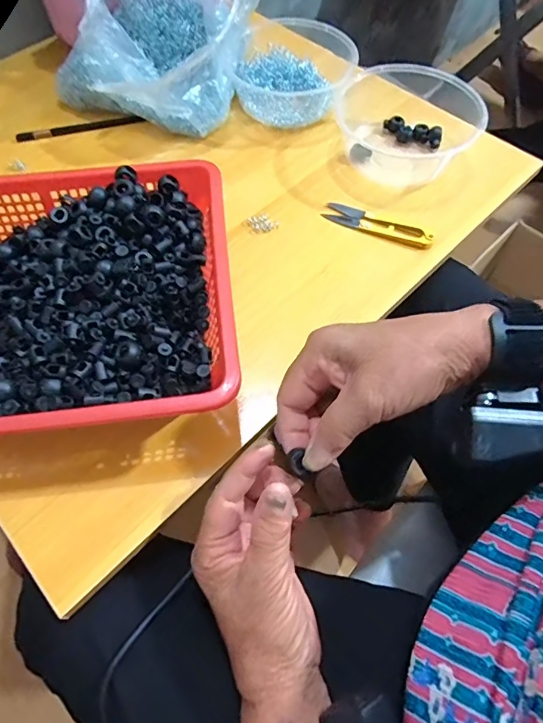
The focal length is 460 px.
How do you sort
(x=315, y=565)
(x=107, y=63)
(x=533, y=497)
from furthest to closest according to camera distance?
(x=315, y=565), (x=107, y=63), (x=533, y=497)

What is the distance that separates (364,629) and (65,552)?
21.3 centimetres

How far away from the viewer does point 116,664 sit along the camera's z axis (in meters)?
0.293

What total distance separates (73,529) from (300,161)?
0.413 metres

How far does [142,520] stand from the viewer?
32.1cm

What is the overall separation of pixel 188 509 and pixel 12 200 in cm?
29.5

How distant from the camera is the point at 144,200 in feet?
1.174

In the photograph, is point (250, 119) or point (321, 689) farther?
point (250, 119)

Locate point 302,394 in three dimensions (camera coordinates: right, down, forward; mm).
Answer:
(19, 21, 294)

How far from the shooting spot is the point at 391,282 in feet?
1.389

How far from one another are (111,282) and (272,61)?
369 mm

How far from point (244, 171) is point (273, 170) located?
0.032 metres

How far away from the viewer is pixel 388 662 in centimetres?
31.3

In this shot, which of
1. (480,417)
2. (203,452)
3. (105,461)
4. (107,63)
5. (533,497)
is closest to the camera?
(480,417)

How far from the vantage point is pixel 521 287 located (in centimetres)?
84.7

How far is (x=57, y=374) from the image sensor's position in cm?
28.9

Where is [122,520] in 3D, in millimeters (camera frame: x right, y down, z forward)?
(-104, 110, 321)

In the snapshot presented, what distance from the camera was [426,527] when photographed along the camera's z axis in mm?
433

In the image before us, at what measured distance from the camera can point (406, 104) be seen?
52.6 centimetres

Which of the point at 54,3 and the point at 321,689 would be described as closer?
the point at 321,689

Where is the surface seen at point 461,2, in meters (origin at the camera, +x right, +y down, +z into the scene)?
(0.571, -1.081, 1.357)

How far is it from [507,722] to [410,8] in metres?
1.340

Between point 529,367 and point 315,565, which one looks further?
point 315,565
